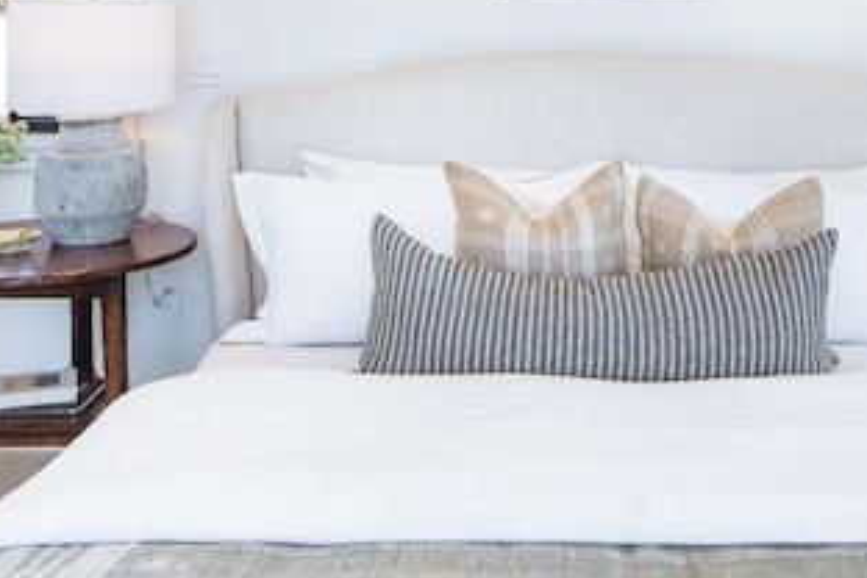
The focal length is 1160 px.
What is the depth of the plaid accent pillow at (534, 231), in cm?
247.7
